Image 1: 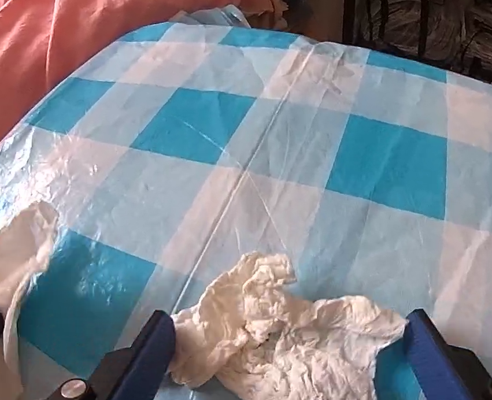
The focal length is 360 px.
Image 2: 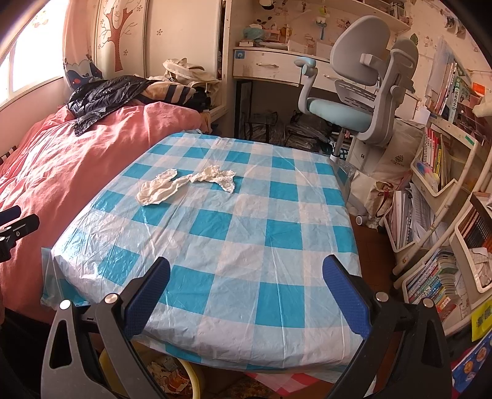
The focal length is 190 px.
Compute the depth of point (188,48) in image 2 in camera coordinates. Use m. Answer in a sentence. Point (188,48) in image 2 sits about 0.860 m away.
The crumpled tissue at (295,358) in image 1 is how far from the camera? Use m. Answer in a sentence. The depth is 0.106 m.
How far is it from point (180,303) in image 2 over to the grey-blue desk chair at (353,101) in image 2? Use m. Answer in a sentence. It comes to 0.797 m.
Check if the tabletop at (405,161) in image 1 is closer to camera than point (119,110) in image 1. Yes
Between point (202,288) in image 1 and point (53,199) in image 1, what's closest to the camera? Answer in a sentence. I'd say point (202,288) in image 1.
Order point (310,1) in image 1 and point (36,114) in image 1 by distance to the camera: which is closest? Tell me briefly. Point (36,114) in image 1, by the look of it.
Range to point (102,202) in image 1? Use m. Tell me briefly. About 0.167 m.
